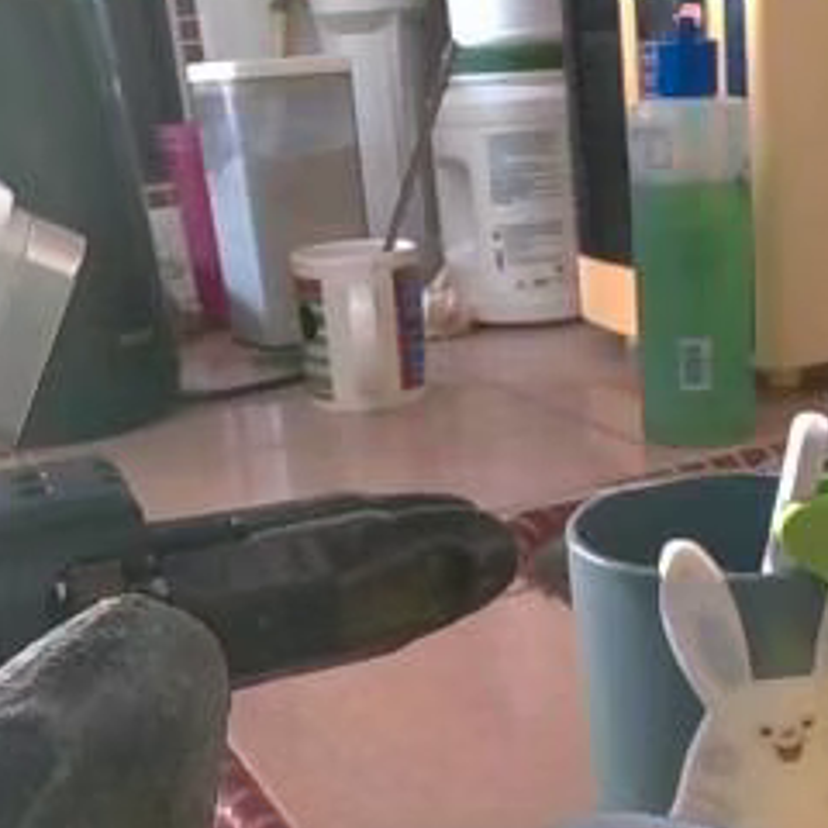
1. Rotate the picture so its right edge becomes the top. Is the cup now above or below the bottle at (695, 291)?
below
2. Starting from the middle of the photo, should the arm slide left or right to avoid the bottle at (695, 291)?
left
